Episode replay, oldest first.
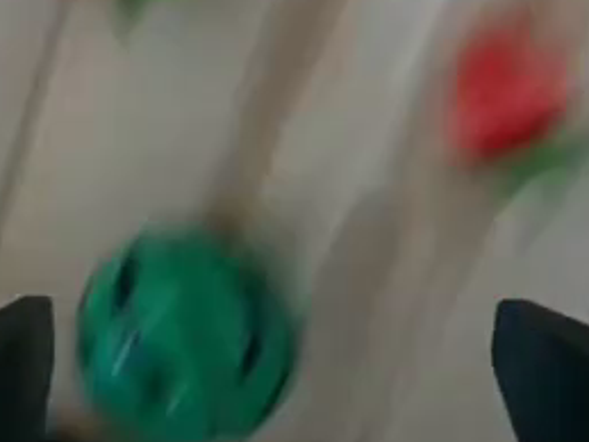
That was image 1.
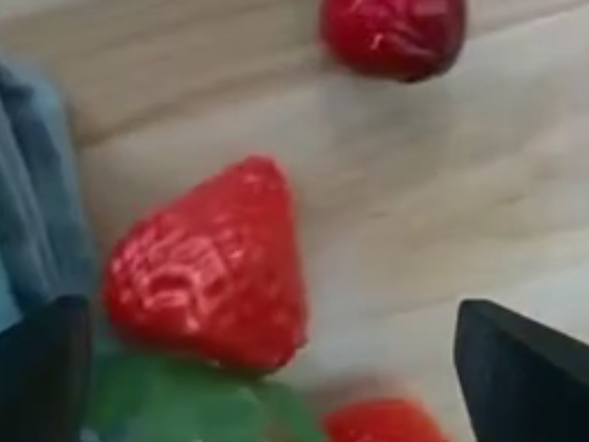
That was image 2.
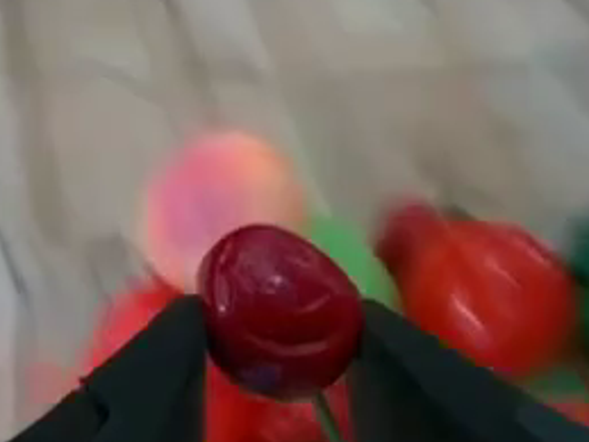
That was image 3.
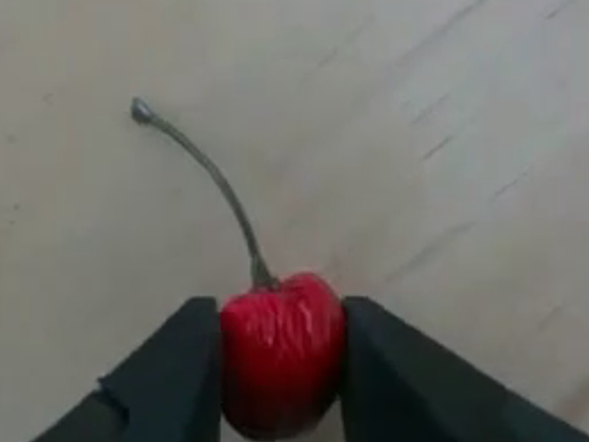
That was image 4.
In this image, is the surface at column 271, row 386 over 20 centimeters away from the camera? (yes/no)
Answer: no
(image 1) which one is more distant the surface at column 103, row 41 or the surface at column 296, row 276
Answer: the surface at column 296, row 276
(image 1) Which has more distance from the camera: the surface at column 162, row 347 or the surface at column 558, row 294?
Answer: the surface at column 558, row 294
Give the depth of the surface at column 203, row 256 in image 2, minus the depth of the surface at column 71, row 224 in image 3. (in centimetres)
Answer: -20 centimeters
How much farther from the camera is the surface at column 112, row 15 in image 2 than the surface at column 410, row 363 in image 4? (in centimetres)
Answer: 4 centimeters
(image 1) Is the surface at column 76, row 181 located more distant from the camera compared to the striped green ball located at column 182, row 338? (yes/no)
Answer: yes
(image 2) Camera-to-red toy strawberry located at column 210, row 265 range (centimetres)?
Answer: 11 centimeters
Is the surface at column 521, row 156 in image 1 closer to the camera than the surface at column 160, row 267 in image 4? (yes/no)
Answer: no
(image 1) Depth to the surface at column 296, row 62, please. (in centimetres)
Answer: 21 centimeters
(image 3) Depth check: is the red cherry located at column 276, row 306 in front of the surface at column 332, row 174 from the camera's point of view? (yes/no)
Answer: yes
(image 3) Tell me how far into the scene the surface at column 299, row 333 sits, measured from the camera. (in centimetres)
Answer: 10 centimeters
